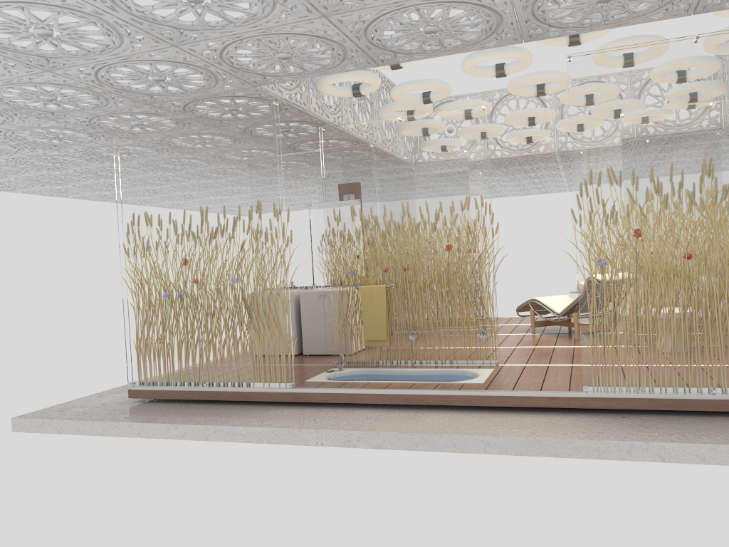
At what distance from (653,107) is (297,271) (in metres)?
4.94

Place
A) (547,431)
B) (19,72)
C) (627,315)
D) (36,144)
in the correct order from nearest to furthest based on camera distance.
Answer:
(547,431) < (627,315) < (19,72) < (36,144)

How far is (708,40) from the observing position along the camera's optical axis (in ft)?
14.8

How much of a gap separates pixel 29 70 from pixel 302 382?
352 cm

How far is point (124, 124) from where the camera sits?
621cm

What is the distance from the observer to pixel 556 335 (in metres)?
8.36

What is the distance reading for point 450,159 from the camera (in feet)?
21.0

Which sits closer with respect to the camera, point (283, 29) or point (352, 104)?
point (283, 29)

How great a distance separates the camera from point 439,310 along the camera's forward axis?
651 centimetres

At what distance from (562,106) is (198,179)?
724 centimetres

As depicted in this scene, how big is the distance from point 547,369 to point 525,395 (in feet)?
3.86

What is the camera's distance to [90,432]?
563 cm

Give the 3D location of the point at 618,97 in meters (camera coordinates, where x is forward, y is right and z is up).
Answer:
(4.73, 1.90, 1.31)

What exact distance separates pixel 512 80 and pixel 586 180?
2.78 metres

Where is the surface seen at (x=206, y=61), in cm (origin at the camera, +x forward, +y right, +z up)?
(509, -127, 171)

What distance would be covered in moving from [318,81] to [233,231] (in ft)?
6.51

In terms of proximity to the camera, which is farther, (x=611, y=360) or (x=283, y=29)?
(x=611, y=360)

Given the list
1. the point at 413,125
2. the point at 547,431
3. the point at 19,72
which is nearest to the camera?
the point at 547,431

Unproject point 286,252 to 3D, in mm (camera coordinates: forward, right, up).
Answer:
(5754, -711, 191)

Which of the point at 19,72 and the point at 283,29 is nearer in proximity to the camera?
the point at 283,29

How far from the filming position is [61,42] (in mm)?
4502

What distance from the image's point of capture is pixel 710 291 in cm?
457

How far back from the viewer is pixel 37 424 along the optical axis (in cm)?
583
